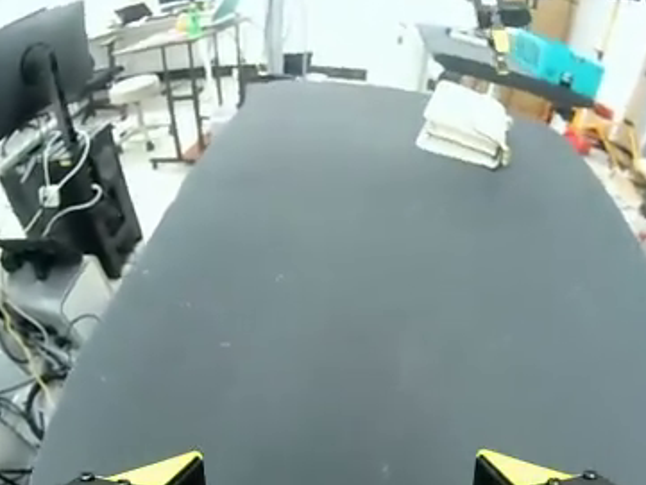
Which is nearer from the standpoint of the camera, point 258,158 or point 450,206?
point 450,206

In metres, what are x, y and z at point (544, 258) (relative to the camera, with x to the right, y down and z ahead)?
(0.268, 0.009, 0.405)

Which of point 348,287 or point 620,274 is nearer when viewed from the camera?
point 348,287

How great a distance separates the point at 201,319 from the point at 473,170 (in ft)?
1.458

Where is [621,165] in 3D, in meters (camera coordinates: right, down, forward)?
(2.536, -0.823, 2.503)

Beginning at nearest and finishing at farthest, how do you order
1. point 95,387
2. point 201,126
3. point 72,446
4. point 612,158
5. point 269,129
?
1. point 72,446
2. point 95,387
3. point 269,129
4. point 201,126
5. point 612,158

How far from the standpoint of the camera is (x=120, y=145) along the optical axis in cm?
231.4

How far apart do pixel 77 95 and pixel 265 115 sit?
8.881ft

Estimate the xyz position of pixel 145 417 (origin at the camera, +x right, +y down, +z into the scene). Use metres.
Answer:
(-0.139, 0.128, 0.245)

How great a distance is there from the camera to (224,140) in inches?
22.96

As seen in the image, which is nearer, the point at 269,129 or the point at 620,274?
the point at 620,274

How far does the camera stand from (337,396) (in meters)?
0.268

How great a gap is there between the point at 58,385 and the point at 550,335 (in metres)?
1.198

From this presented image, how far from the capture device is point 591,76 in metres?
1.140

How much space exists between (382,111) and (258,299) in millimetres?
502

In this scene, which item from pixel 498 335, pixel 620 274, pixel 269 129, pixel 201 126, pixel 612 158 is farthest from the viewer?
pixel 612 158

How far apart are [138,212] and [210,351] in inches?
65.96

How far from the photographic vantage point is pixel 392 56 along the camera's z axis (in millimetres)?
2941

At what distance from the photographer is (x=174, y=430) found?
9.44 inches

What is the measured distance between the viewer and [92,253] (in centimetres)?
124.6

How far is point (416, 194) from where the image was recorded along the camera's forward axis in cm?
48.0

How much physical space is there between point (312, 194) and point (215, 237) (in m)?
0.132

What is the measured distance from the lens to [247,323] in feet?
1.041
